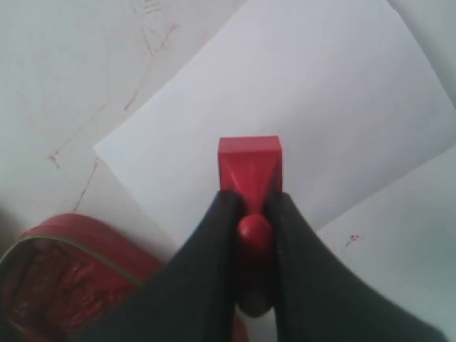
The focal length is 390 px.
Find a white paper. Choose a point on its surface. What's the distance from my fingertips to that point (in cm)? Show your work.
Where the fingertips would meet: pixel (255, 245), depth ≈ 12.0 cm
White paper: pixel (315, 90), depth ≈ 17.2 cm
Ahead = object depth − fingertip depth = 17.2 − 12.0 = 5.2 cm
Right of the fingertips ≈ 2.7 cm
Down from the fingertips ≈ -5.4 cm
Distance = √(ahead² + right² + down²) = √(5.2² + 2.7² + (-5.4)²) = 8.0 cm
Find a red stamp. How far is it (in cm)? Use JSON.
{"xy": [250, 165], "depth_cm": 11.2}
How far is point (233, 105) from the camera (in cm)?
17.4
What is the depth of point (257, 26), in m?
0.17
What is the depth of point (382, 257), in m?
0.19
